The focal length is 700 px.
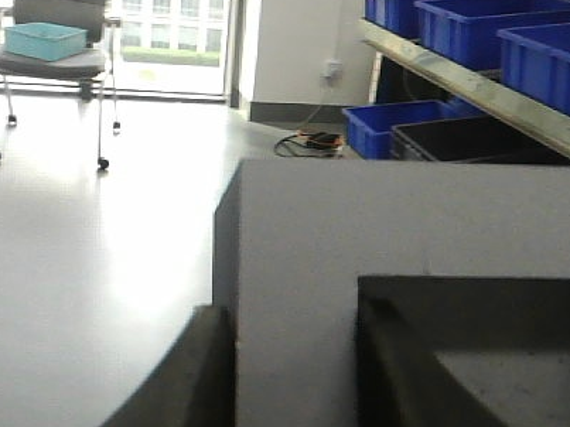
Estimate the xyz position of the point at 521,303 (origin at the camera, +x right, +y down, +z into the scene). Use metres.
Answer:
(0.042, 0.016, 0.127)

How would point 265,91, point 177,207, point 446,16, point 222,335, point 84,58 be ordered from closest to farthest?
point 222,335 → point 446,16 → point 177,207 → point 84,58 → point 265,91

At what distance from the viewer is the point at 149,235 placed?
8.114 ft

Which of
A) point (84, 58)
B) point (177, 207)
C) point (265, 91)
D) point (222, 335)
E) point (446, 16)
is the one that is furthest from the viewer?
point (265, 91)

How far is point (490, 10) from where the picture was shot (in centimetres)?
231.2

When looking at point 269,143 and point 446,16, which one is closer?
point 446,16

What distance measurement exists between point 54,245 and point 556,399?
236.3 centimetres

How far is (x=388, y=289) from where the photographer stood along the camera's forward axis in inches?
4.61

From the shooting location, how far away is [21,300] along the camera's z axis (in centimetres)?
204.7

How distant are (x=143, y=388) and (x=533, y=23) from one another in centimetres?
221.3

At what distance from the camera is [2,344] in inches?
73.38

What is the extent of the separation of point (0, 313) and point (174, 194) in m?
0.961

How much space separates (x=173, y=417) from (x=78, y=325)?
78.18 inches

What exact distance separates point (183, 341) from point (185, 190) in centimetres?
277.6

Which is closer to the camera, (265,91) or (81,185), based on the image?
(81,185)

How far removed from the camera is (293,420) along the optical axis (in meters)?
0.108

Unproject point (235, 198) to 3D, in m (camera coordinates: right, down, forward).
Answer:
(-0.008, -0.002, 0.115)

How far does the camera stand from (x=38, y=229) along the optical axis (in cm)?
243.7

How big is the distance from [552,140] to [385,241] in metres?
1.766

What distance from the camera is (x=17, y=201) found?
2.615 m

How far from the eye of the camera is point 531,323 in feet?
0.420

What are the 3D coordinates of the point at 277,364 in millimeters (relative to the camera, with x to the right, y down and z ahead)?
(-1, 23, 108)
